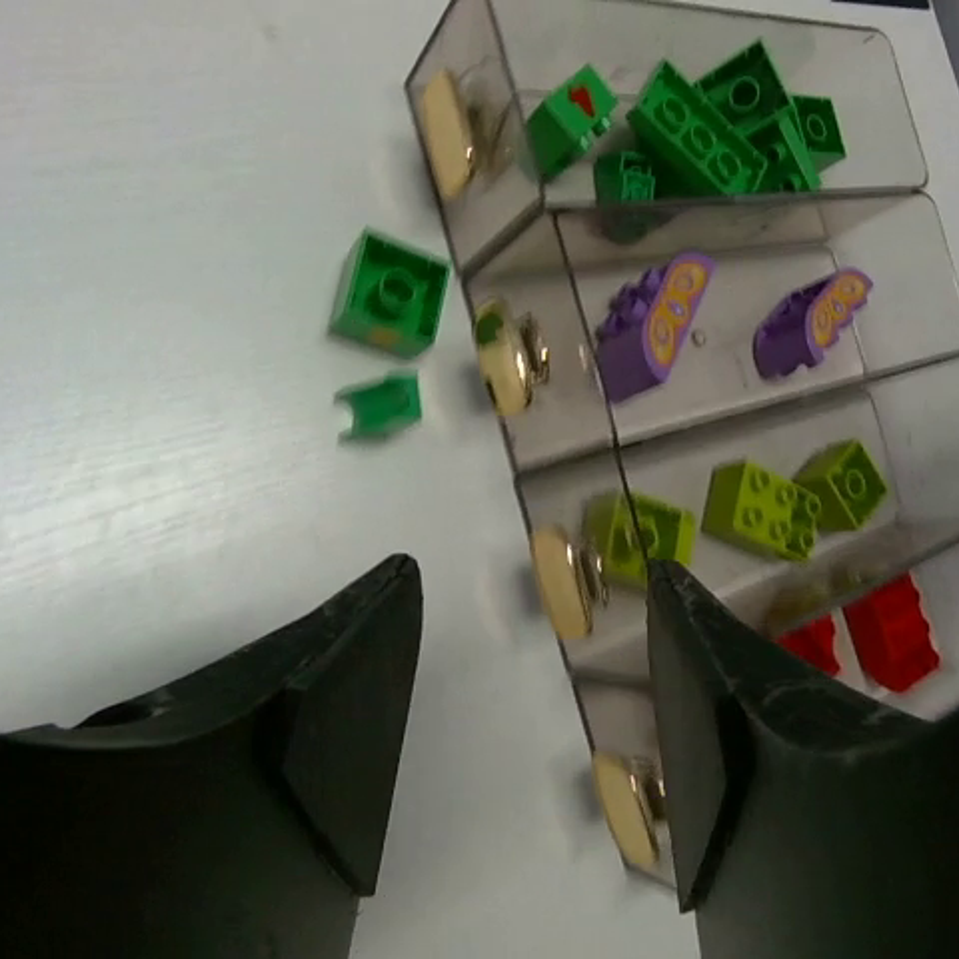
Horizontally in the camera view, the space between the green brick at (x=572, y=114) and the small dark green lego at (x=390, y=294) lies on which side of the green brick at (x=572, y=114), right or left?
left
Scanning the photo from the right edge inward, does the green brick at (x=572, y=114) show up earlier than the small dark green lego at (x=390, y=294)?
yes
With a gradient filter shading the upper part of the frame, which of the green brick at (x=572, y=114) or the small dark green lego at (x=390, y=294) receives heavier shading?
the green brick
